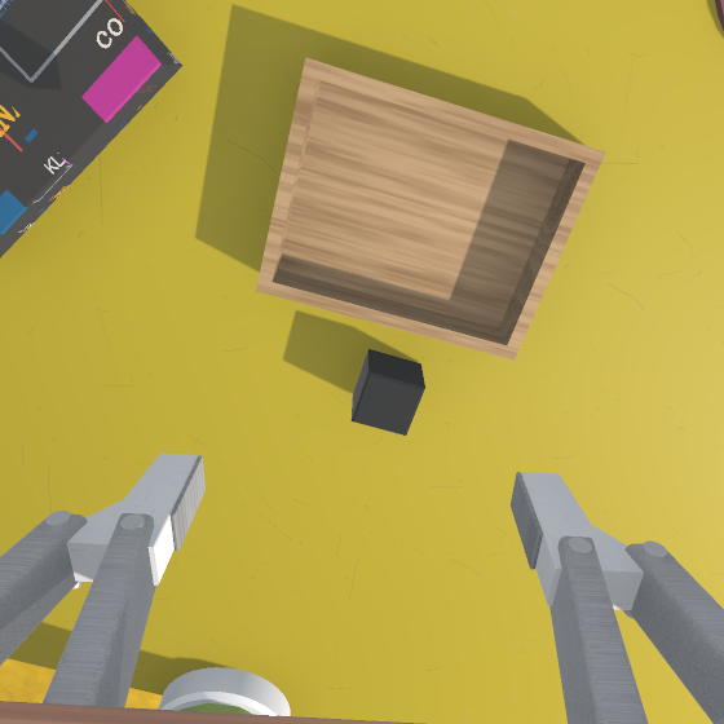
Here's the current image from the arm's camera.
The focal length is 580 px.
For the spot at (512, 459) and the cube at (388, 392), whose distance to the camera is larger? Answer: The spot at (512, 459) is the more distant one.
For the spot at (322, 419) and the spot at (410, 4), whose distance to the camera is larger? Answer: The spot at (322, 419) is the more distant one.
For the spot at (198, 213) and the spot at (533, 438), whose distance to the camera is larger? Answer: The spot at (533, 438) is the more distant one.
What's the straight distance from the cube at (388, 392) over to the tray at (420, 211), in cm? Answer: Somewhere around 8.1 centimeters.
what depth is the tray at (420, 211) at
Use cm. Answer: Maybe 25.2 centimeters.
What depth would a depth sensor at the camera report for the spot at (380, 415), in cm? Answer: About 26.9 centimeters from the camera.
